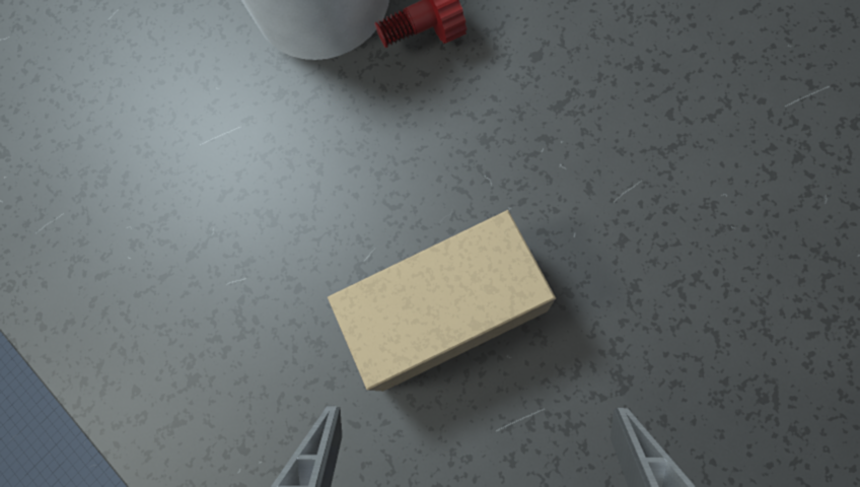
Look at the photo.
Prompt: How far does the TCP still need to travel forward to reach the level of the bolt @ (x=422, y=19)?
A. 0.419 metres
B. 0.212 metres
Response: B. 0.212 metres

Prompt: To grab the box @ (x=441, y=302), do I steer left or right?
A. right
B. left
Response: B. left

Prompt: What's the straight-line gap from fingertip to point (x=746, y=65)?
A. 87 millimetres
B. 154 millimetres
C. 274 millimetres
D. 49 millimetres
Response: C. 274 millimetres

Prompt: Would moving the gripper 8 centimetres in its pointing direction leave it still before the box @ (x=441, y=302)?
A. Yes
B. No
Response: A. Yes

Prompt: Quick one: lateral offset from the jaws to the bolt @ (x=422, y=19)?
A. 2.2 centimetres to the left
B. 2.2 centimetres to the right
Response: A. 2.2 centimetres to the left

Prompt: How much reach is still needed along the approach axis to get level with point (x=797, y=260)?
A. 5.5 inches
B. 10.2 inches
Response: A. 5.5 inches

